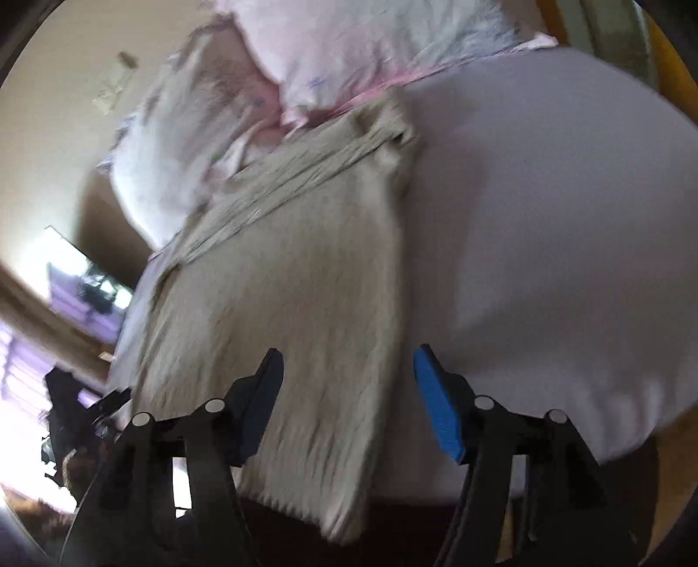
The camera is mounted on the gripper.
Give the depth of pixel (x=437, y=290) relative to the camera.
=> 14.7 cm
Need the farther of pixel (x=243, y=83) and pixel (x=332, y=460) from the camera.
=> Pixel (x=243, y=83)
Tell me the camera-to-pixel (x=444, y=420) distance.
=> 7.5 cm
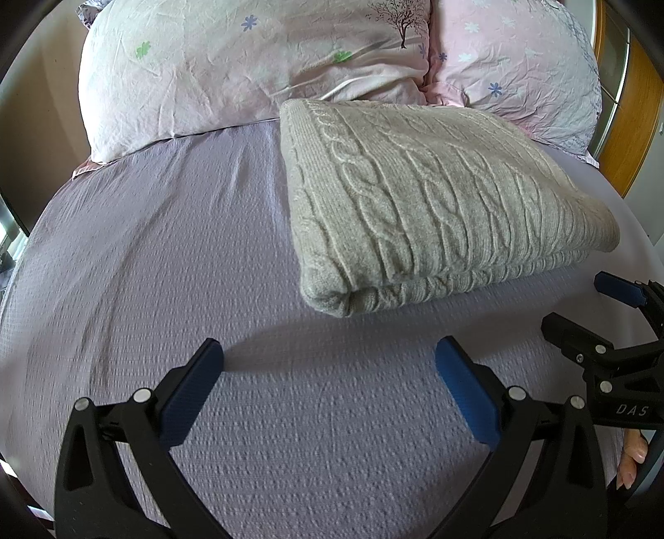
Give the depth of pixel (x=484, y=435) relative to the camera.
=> 5.7 cm
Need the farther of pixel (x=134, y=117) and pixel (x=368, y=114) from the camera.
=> Pixel (x=134, y=117)
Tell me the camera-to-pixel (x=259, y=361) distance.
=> 11.2 cm
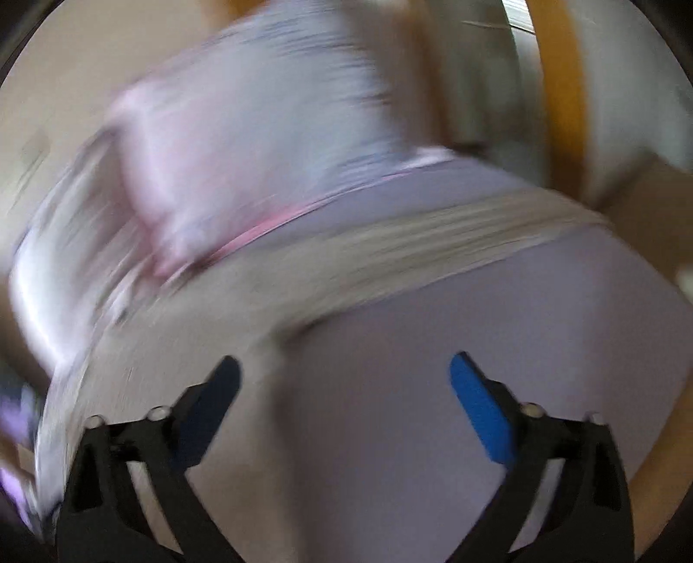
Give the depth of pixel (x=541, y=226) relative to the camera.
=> 23.0 cm
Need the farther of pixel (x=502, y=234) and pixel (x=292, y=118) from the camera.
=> Pixel (x=292, y=118)
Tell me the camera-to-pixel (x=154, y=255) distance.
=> 35.8 cm
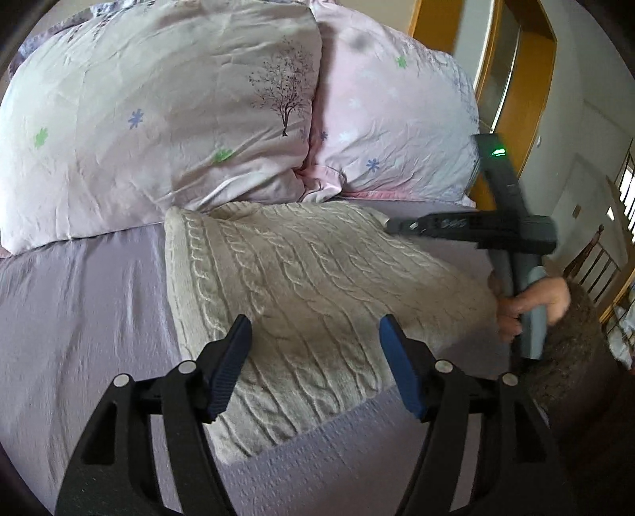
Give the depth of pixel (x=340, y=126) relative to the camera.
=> 33.7 cm
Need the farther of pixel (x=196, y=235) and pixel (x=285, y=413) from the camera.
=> Pixel (x=196, y=235)
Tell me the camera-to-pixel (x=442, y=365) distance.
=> 7.3 cm
